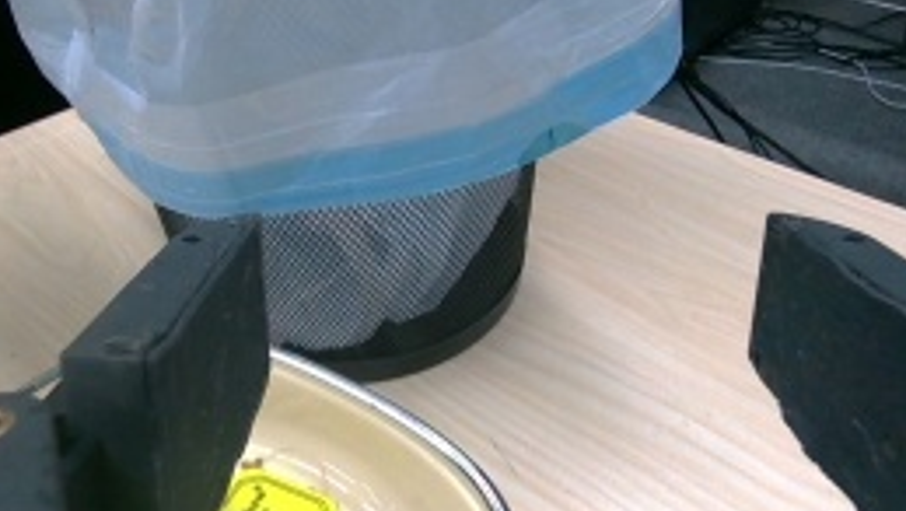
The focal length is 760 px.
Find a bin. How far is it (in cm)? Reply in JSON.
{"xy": [383, 54], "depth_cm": 23.7}
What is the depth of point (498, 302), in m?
0.386
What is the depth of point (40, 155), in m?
0.551
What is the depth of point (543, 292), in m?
0.415
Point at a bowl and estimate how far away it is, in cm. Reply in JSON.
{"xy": [473, 488], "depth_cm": 17.3}
